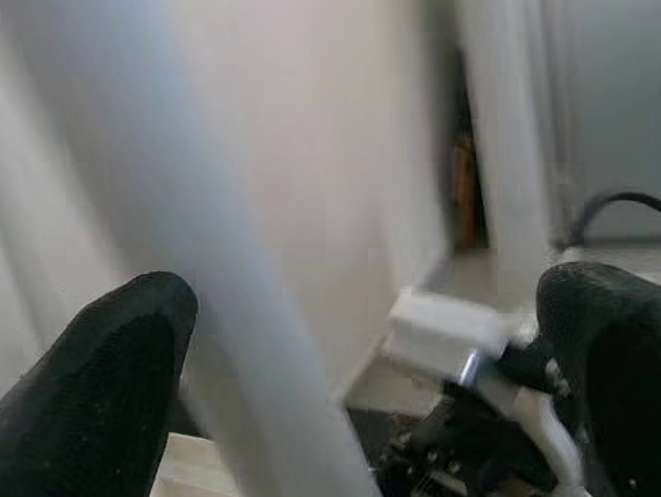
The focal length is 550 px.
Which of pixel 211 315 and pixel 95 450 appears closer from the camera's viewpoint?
pixel 95 450

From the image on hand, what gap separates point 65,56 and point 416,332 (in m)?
0.141

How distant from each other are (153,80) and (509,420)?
0.165 metres

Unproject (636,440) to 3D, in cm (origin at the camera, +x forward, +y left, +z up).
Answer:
(7.3, -4.0, -2.5)

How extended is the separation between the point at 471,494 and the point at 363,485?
3.79 inches

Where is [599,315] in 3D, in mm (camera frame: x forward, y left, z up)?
(83, -40, -10)

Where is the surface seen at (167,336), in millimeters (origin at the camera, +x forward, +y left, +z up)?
(81, 24, -13)

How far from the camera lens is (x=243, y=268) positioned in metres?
0.099

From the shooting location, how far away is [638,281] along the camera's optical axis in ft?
0.284

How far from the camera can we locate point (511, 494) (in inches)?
7.83

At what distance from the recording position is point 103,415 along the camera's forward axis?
0.066 m

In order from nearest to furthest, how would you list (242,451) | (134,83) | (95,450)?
1. (95,450)
2. (134,83)
3. (242,451)

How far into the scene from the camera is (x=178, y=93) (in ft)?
0.303

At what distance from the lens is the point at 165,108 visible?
91mm

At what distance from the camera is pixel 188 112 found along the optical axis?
0.094 metres

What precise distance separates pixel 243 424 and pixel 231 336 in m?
0.020

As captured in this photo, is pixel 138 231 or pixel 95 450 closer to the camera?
pixel 95 450

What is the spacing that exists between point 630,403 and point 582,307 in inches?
0.71

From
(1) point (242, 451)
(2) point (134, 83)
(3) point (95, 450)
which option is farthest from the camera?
(1) point (242, 451)

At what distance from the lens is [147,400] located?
0.073m

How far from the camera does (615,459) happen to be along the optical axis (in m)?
0.076
